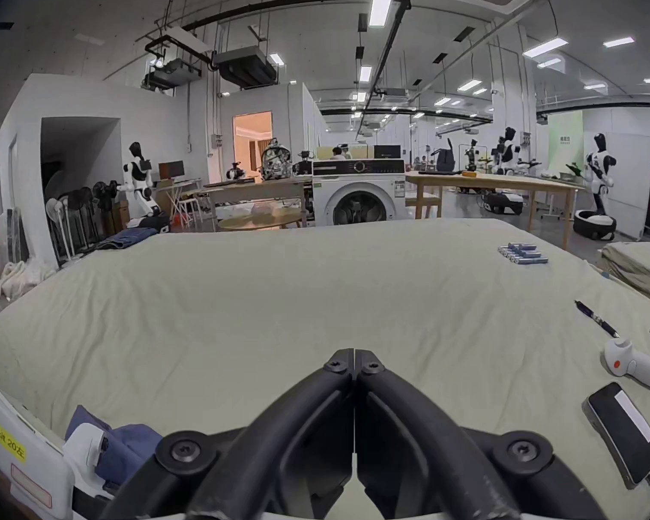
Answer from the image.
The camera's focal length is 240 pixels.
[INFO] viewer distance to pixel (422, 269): 57.7 centimeters.
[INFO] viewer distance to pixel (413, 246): 73.3 centimeters.
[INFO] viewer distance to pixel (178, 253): 81.7 centimeters.
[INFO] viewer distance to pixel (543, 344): 27.0 centimeters.
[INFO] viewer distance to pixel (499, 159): 349.8 centimeters.
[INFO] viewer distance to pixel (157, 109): 420.3 centimeters.
